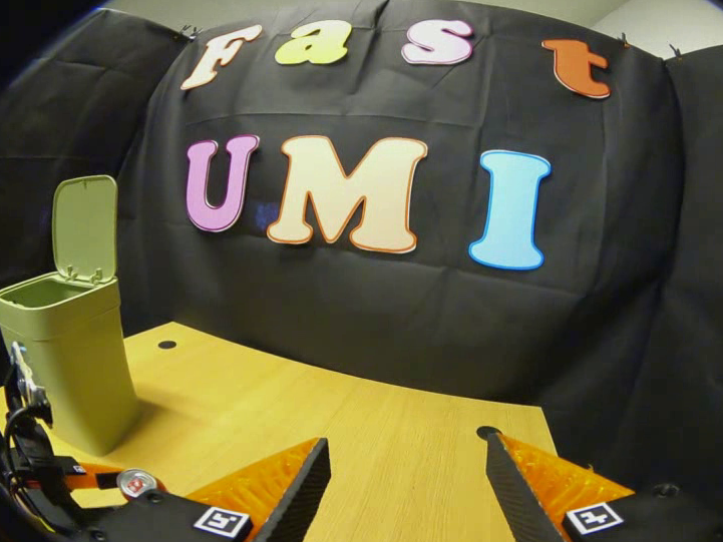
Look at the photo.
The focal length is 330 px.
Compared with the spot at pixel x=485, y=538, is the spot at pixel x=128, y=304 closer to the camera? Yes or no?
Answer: no
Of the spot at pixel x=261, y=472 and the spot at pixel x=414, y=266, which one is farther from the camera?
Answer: The spot at pixel x=414, y=266 is further away.
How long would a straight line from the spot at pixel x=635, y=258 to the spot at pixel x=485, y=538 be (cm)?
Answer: Just about 70.3 centimeters.
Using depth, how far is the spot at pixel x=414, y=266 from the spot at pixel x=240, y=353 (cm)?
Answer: 48.6 centimeters
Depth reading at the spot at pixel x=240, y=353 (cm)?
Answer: Roughly 76.4 centimeters from the viewpoint.
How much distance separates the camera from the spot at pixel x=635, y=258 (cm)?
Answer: Roughly 55.9 centimeters.
